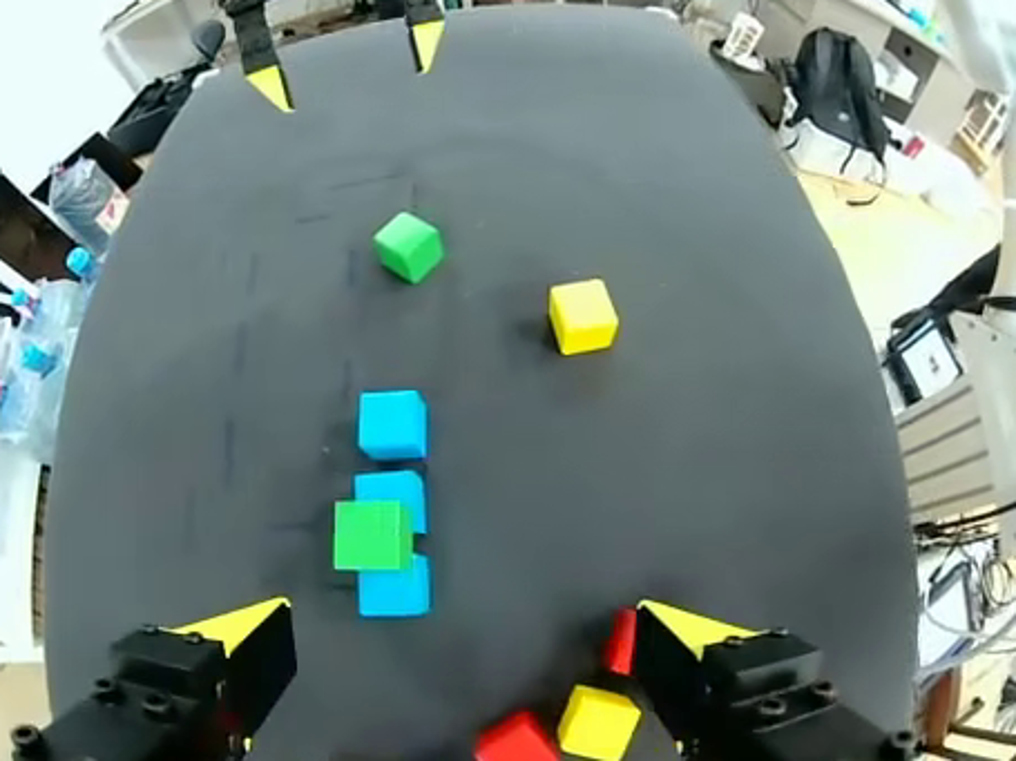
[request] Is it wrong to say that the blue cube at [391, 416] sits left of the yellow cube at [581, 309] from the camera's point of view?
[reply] No
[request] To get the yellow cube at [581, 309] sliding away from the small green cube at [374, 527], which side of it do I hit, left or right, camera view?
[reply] Left
